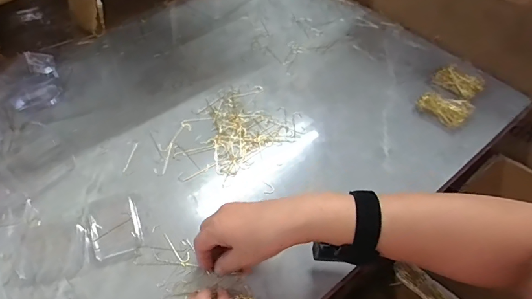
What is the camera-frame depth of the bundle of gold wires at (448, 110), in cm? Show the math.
Opposite edges: (423, 94), (466, 120)
Actual size across the line of sight ≈ 7.9 cm
Apparent size = √((466 − 423)² + (120 − 94)²) = 50 px
Focal length ≈ 370 px
Depth = focal length × actual size ÷ apparent size = 370 × 7.9 ÷ 50 = 58.5 cm
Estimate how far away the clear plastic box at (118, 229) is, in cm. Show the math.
Opposite edges: (106, 199), (121, 258)
Actual size across the line of sight ≈ 7.5 cm
Apparent size = √((121 − 106)² + (258 − 199)²) = 61 px
Depth = focal length × actual size ÷ apparent size = 370 × 7.5 ÷ 61 = 45.5 cm
